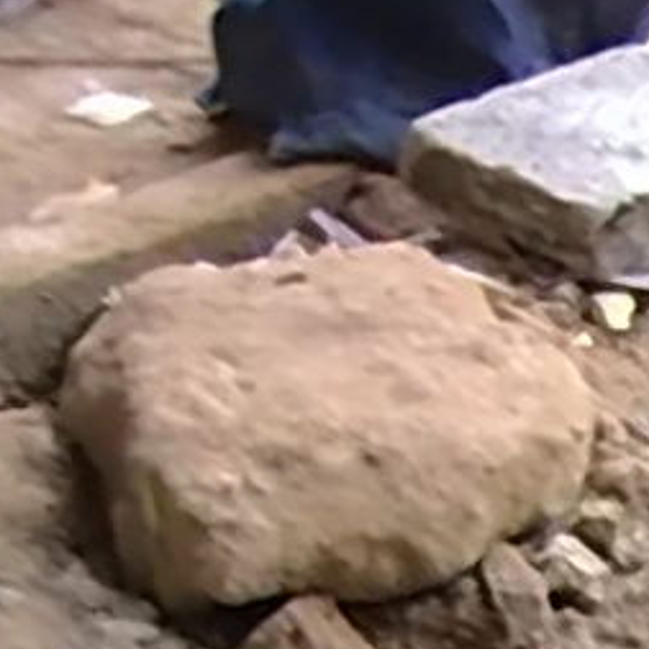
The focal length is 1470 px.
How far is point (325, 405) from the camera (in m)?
0.928
